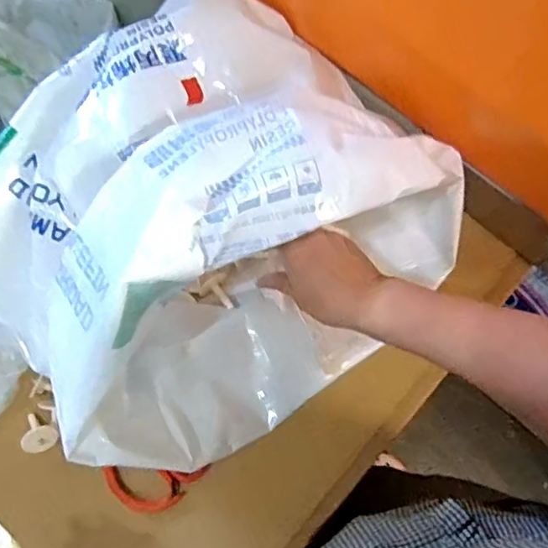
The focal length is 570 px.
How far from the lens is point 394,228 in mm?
606

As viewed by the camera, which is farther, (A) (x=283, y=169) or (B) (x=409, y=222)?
(B) (x=409, y=222)

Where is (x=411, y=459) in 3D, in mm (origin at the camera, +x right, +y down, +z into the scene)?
(298, 401, 1216)

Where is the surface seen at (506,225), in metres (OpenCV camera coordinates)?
(0.252, -0.053, 0.607)

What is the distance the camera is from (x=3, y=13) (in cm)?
117.8

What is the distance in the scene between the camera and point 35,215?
0.540 metres

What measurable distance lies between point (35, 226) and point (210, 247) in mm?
209

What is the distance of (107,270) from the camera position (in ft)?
1.370

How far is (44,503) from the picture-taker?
54.9cm

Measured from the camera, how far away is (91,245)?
441 mm

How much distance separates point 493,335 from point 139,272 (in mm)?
257

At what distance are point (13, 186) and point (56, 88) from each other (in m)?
0.104

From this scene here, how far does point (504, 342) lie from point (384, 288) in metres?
0.095

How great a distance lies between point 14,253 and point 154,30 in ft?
0.819

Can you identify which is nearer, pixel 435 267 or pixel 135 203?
pixel 135 203

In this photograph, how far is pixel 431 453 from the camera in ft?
3.961

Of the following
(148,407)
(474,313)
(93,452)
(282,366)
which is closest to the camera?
(474,313)

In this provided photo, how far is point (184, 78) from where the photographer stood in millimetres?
527

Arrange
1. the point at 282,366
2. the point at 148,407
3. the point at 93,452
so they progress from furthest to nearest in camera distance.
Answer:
the point at 282,366
the point at 148,407
the point at 93,452

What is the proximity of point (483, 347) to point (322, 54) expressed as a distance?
0.366 meters

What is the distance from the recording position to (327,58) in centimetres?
60.7

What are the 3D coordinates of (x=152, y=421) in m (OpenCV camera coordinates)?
(-0.108, 0.132, 0.512)
